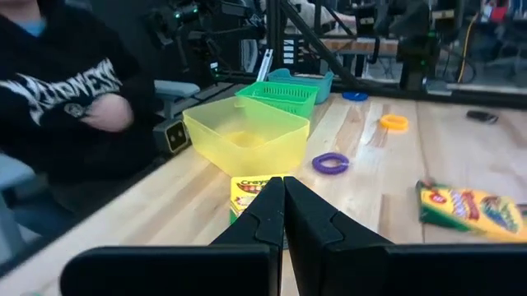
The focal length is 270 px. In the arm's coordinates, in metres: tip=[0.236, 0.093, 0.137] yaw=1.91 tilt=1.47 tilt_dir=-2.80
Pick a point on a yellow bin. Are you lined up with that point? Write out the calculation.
Yellow bin: at (245, 132)
Going straight down, the gripper lands: below the image
Error right in the image ≈ -0.051 m
Error up in the image ≈ 0.379 m
Image right, in the arm's axes = (cos(yaw), sin(yaw)) = (cos(1.91), sin(1.91)) = (-0.333, 0.943)
Image up, in the arm's axes = (-sin(yaw), cos(yaw)) = (-0.943, -0.333)
Move = error right × image right + error up × image up = -0.051 × (-0.333, 0.943) + 0.379 × (-0.943, -0.333) = (-0.340, -0.174) m
Target = tip + move = (0.236, 0.093) + (-0.340, -0.174) = (-0.104, -0.081) m
Distance to move = √((-0.340)² + (-0.174)²) = 0.382 m
Lined up (within 0.02 m)? 0.382 ≥ 0.02, so no
